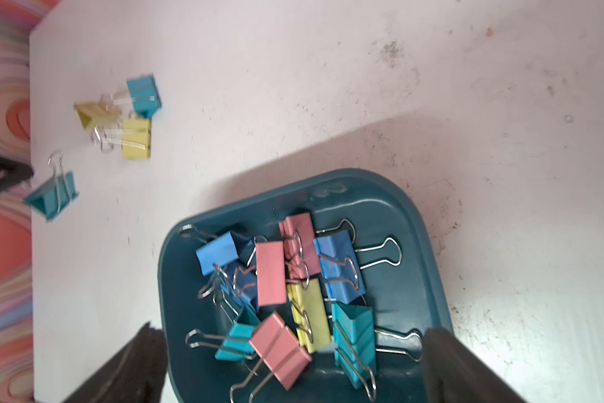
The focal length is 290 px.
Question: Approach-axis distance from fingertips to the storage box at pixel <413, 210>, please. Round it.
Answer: 9 cm

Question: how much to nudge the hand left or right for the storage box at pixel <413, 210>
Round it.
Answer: 7 cm to the right

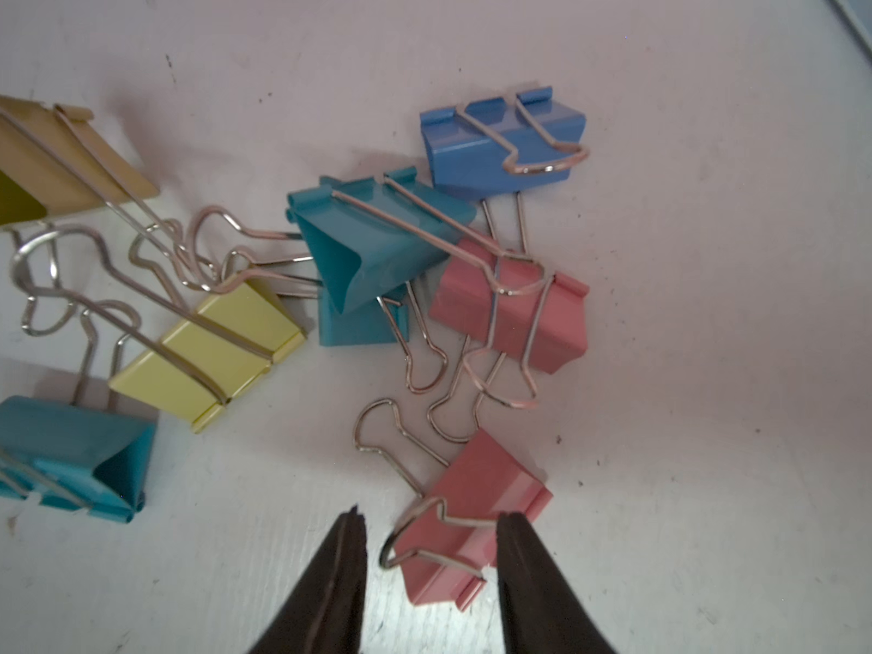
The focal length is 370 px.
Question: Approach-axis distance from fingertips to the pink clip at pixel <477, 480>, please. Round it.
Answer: 3 cm

